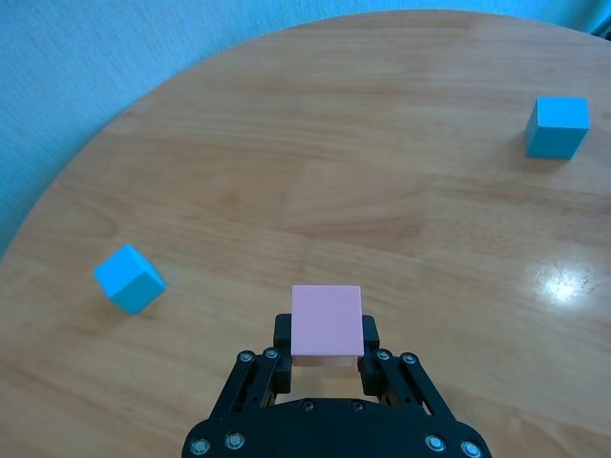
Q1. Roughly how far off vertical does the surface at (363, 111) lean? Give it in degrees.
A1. 90

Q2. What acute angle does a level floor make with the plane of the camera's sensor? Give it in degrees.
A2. 35

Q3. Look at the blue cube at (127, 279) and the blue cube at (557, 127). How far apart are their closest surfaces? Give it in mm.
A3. 278

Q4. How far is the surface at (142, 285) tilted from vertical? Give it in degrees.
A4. 0

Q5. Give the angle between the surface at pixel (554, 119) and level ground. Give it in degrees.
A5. 2

